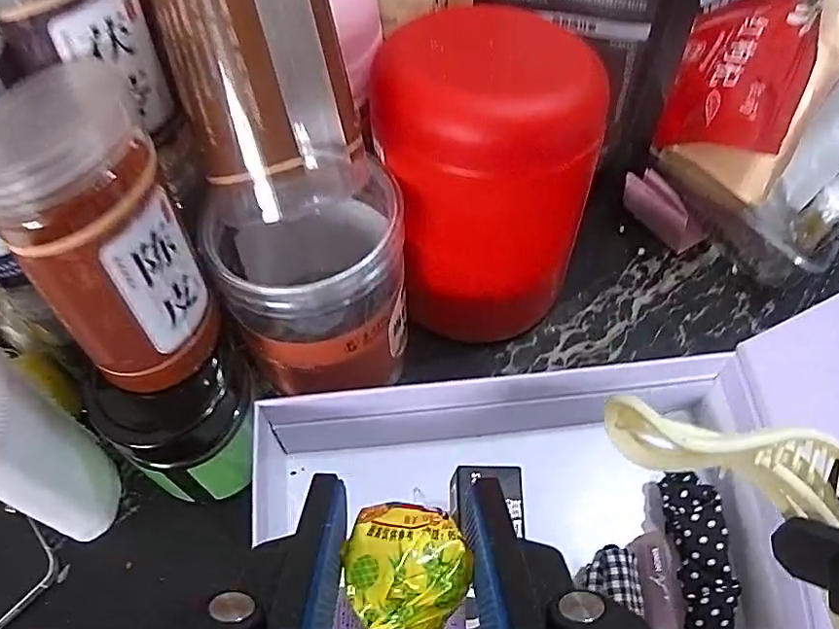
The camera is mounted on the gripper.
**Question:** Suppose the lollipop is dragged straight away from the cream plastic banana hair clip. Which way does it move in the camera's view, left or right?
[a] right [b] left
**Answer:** [b]

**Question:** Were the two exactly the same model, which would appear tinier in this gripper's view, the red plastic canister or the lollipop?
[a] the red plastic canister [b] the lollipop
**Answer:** [a]

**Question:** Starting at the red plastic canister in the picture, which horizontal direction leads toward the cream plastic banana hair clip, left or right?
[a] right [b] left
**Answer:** [a]

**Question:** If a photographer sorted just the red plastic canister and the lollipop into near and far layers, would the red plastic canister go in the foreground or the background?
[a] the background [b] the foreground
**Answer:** [a]

